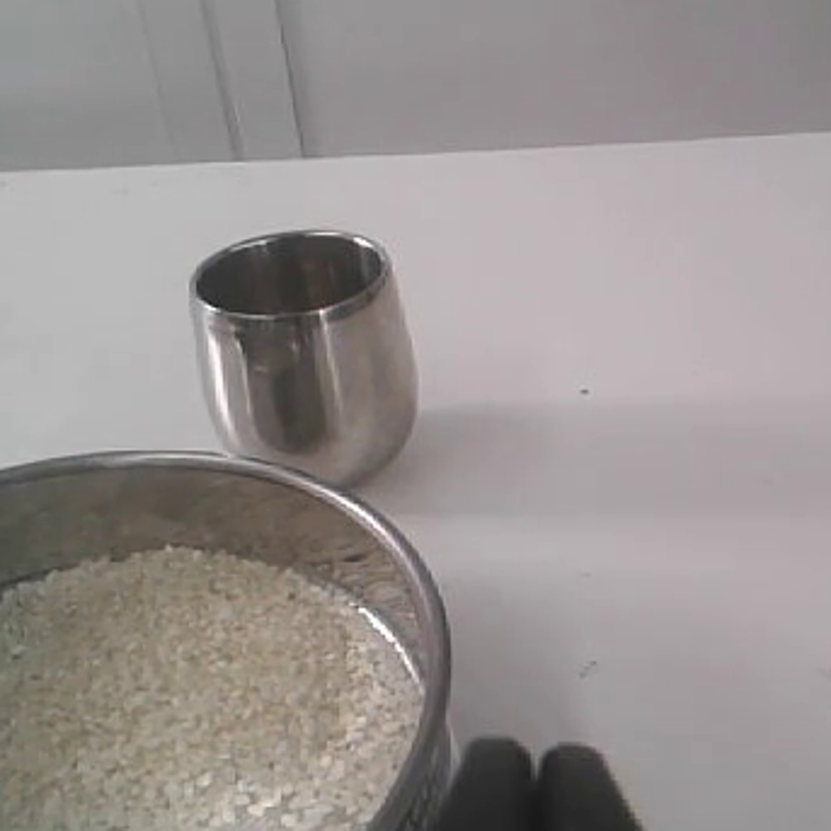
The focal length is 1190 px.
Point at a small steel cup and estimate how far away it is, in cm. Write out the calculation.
Location: (321, 342)
Edges: (201, 375), (410, 345)
Apparent size = sqrt((410 - 201)^2 + (375 - 345)^2) = 211 px
Actual size ≈ 7.2 cm
Depth = focal length * actual size / apparent size = 1190 * 7.2 / 211 = 40.6 cm
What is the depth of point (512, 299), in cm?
55.5
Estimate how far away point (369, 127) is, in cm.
113.4
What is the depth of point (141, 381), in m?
0.51
